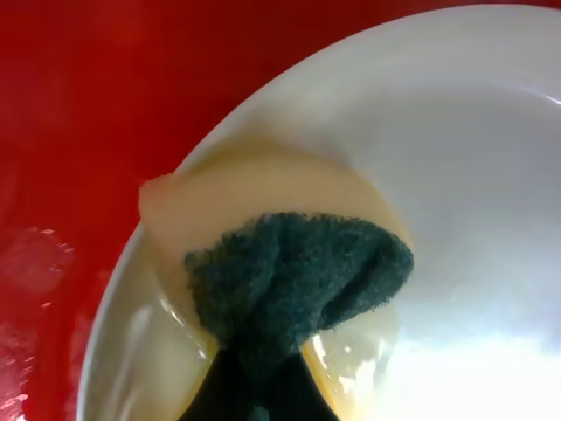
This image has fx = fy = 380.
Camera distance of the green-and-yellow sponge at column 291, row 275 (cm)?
9cm
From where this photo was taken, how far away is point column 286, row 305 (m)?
0.09m
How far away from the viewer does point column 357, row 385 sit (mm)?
107mm
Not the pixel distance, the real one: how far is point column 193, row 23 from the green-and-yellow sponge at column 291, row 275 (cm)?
6cm
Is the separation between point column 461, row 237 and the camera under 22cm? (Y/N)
Y
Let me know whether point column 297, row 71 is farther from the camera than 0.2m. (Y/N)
N
